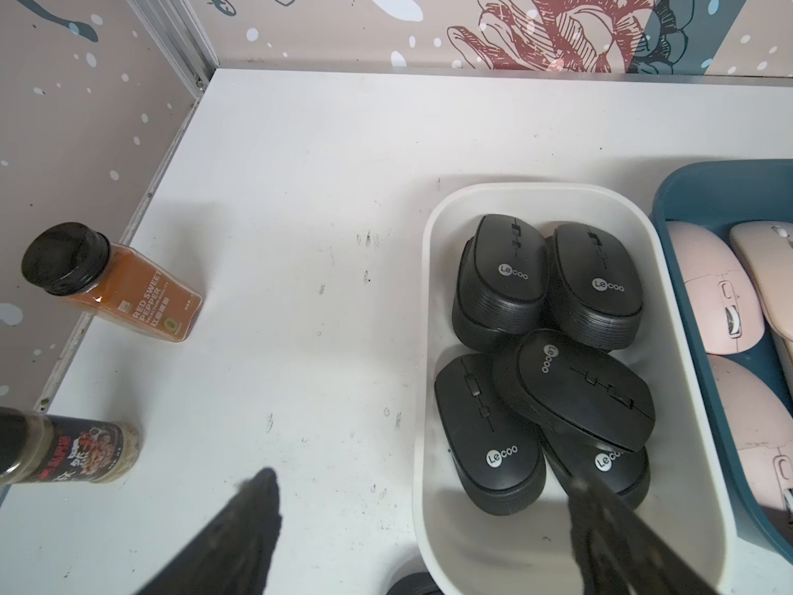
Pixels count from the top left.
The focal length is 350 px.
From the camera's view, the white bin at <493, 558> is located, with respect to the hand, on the right.
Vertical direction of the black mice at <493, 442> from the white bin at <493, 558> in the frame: up
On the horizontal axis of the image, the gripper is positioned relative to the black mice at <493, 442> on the left.
